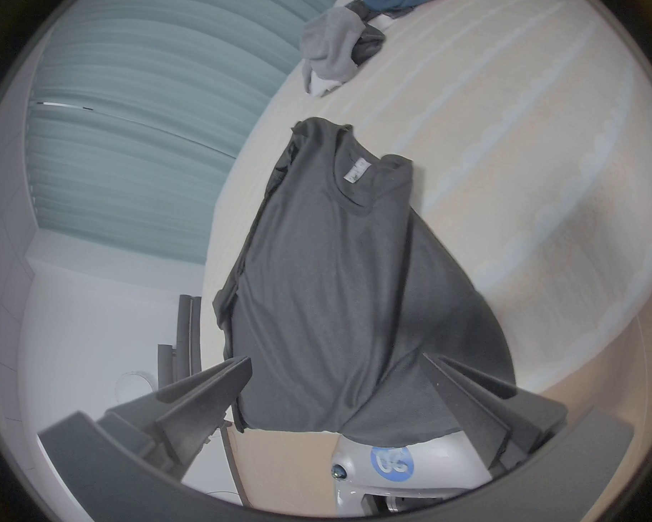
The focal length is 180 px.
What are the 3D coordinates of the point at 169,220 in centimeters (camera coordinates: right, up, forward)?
(-168.4, 44.3, 160.8)

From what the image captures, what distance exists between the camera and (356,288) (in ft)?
0.554

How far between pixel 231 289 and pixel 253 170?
0.425 metres

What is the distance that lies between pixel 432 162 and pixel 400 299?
121mm

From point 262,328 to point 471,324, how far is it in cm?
28.9

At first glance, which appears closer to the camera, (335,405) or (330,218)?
(335,405)

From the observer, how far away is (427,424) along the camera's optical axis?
0.094m

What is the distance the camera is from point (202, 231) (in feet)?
6.198

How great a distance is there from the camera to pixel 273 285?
289 mm

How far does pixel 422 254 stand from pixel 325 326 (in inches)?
4.69

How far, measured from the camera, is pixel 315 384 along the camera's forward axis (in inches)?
7.08

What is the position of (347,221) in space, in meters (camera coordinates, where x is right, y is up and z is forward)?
(0.023, 0.042, 0.196)

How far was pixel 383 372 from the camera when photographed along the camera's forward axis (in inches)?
5.06

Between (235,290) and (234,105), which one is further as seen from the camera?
(234,105)

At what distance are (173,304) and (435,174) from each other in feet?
9.441

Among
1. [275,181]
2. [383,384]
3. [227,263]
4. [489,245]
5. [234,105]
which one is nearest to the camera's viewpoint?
[489,245]

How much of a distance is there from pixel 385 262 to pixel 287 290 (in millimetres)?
154

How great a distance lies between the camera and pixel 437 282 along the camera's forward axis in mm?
115

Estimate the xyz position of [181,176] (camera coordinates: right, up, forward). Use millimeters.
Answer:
(-1297, 758, 1321)

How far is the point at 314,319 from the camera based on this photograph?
202mm

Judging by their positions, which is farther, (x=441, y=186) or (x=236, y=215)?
(x=236, y=215)

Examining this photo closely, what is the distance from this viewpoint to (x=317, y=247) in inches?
8.88

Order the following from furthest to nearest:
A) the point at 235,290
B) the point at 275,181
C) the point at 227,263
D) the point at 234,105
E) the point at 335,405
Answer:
the point at 234,105 → the point at 227,263 → the point at 235,290 → the point at 275,181 → the point at 335,405
